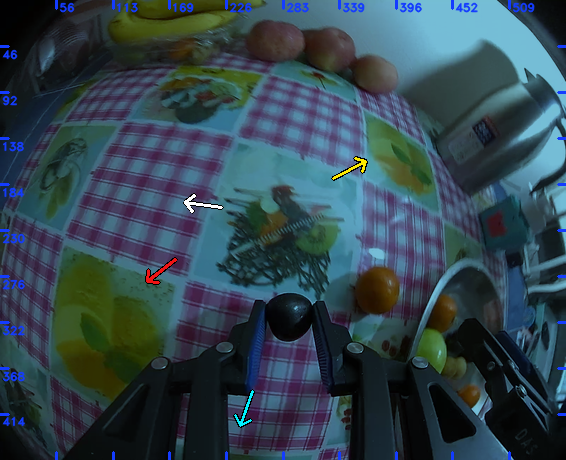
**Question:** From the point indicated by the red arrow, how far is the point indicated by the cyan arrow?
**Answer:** 121 mm

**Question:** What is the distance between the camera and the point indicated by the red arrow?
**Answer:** 125 mm

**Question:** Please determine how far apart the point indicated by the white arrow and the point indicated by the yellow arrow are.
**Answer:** 173 mm

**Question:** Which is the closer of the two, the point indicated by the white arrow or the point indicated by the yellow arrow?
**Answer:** the point indicated by the white arrow

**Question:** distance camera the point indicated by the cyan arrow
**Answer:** 114 mm

